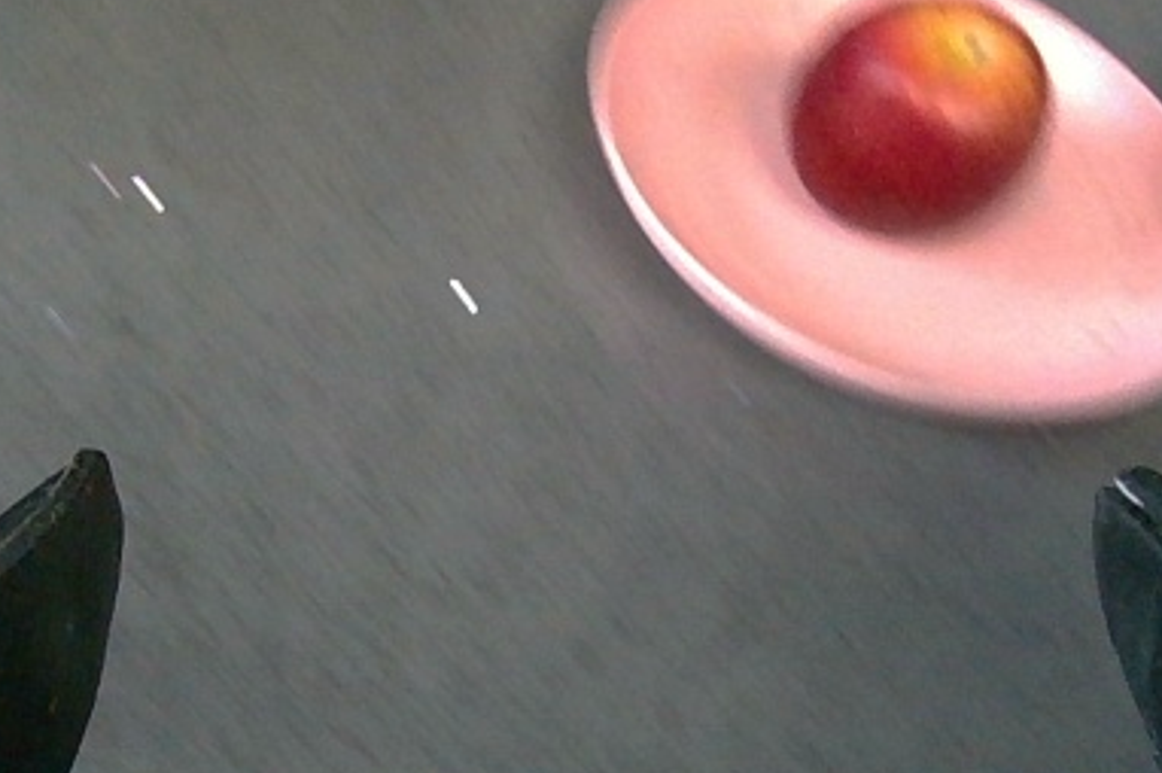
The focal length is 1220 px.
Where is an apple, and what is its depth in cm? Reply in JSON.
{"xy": [923, 108], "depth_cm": 36.6}
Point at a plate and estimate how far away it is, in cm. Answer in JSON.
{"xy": [1072, 305], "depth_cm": 39.8}
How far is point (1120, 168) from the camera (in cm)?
44.0
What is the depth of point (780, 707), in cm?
29.6
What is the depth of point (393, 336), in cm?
35.2
